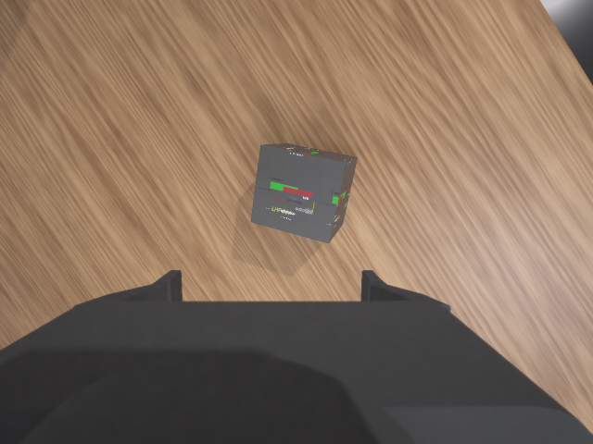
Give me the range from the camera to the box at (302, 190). approximately 258mm
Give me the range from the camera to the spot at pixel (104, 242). approximately 435mm
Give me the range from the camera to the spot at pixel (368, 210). approximately 310mm
